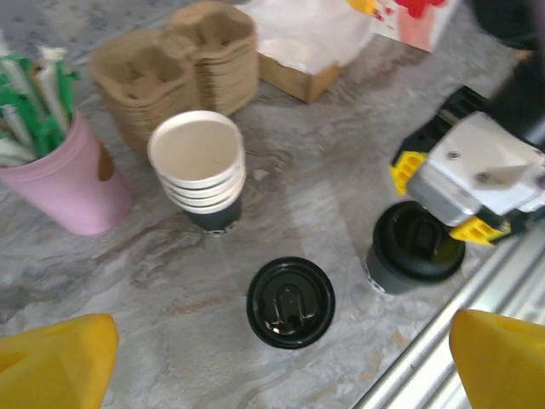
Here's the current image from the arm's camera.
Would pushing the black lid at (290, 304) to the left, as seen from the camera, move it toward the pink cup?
yes
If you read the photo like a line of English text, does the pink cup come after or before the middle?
before
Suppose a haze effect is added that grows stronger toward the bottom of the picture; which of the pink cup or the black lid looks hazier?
the black lid
